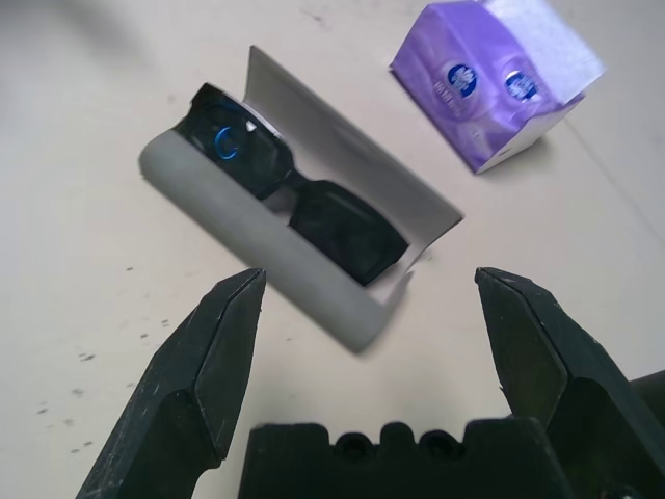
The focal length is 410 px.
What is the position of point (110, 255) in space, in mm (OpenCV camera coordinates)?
(-104, 3, 195)

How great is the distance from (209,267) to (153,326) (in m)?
0.04

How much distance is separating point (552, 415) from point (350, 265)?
0.14m

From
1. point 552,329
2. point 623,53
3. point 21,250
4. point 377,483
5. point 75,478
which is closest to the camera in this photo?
point 377,483

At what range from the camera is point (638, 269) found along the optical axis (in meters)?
0.34

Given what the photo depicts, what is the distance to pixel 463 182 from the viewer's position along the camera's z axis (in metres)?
0.31

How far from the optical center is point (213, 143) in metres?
0.21

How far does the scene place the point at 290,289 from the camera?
0.700ft

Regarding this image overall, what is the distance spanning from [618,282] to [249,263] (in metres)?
0.29

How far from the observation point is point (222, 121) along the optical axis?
0.21 m

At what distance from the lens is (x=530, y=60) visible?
11.37 inches

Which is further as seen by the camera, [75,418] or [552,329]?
[75,418]

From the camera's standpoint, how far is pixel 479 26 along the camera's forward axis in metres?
0.29

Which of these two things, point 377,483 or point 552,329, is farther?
point 552,329

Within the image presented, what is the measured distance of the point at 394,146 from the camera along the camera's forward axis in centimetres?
30.2

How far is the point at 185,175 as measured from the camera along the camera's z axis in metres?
0.21

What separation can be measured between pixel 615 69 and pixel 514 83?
0.35 m

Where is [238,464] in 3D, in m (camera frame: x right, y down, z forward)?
(-0.038, 0.092, 0.174)

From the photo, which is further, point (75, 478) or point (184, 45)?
point (184, 45)

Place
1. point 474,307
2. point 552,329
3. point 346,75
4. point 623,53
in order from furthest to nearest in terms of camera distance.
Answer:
point 623,53, point 346,75, point 474,307, point 552,329

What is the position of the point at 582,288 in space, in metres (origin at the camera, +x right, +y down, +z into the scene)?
(0.189, 0.030, 0.302)

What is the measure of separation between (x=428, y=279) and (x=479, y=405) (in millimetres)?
78

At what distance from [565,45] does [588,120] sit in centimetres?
18.0
